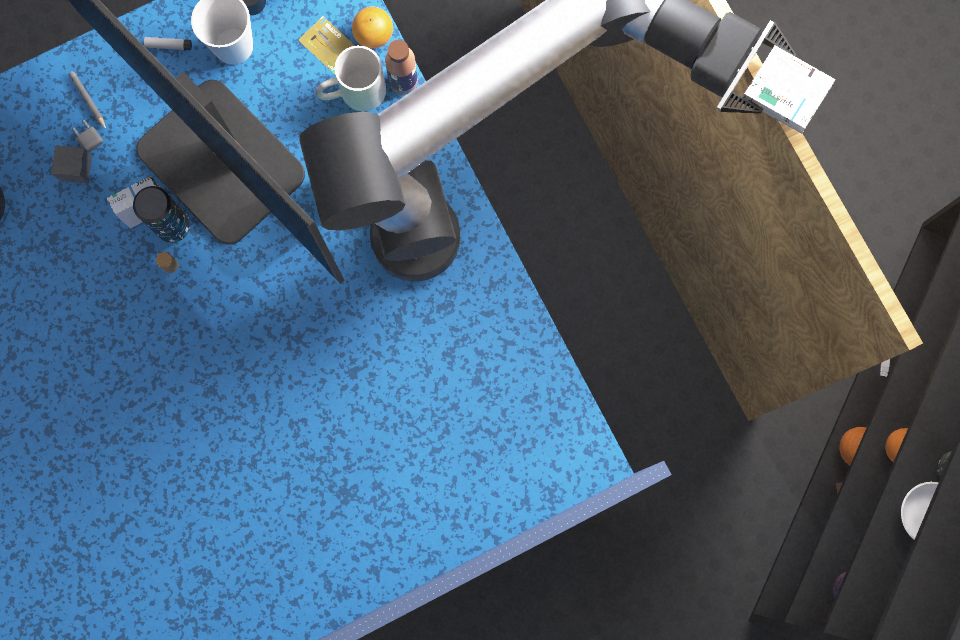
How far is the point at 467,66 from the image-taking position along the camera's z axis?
5.267 ft

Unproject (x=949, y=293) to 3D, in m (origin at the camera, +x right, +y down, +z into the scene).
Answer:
(0.873, -0.049, 2.457)

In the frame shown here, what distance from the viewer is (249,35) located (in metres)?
1.951

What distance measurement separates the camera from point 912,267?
107.89 inches

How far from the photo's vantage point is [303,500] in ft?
6.266

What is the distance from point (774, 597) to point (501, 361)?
1.010 metres

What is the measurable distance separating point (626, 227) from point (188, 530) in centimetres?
123.7

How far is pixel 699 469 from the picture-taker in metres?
2.689

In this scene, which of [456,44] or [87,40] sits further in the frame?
[456,44]

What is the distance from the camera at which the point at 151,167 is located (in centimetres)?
198.1

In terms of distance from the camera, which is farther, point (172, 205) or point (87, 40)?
point (87, 40)

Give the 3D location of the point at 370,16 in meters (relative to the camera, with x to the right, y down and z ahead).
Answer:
(-0.163, -0.452, 1.971)

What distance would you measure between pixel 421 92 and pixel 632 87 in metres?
0.831

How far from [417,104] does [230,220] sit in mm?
508

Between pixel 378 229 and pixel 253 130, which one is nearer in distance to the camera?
pixel 378 229

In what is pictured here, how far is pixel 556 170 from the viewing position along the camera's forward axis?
9.160 ft

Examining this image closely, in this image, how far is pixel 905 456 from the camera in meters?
2.138
